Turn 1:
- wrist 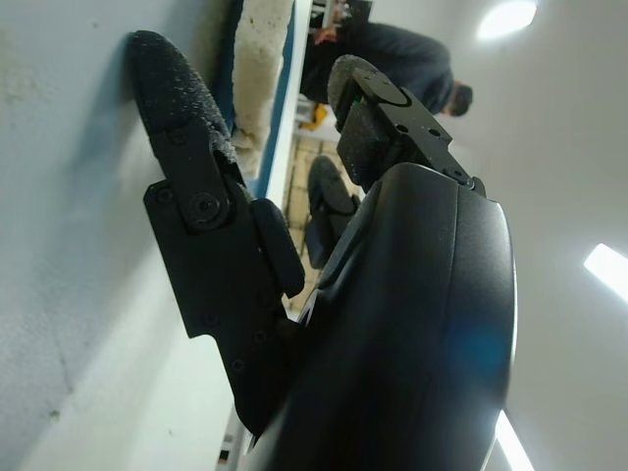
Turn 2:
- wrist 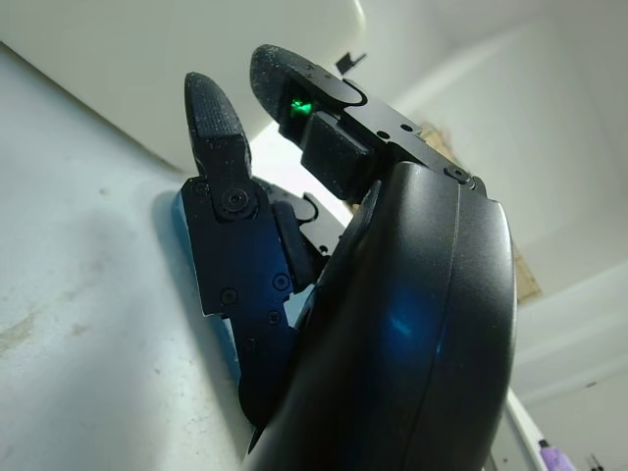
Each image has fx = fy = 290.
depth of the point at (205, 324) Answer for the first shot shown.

It's about 6.8 centimetres away.

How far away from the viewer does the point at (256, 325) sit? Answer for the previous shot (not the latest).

Approximately 6.9 centimetres.

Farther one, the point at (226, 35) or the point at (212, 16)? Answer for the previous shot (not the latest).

I think the point at (226, 35).

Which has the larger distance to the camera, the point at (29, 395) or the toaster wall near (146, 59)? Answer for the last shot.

My answer is the toaster wall near (146, 59).

